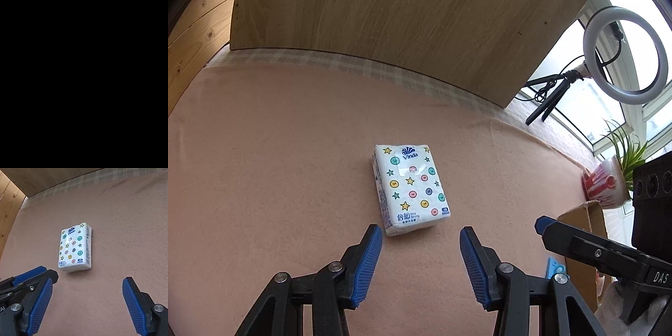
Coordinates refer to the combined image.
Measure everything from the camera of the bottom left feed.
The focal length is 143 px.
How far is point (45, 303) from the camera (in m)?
0.10
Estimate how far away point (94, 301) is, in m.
0.20
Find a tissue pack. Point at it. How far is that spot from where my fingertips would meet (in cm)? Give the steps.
Where the fingertips would meet: pixel (88, 281), depth ≈ 12.9 cm
Tissue pack: pixel (75, 252), depth ≈ 21.7 cm
Ahead = object depth - fingertip depth = 21.7 - 12.9 = 8.8 cm
Right of the fingertips ≈ -1.9 cm
Down from the fingertips ≈ -2.1 cm
Straight-line distance = sqrt(ahead^2 + right^2 + down^2) = sqrt(8.8^2 + (-1.9)^2 + (-2.1)^2) = 9.2 cm
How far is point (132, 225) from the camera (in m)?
0.21
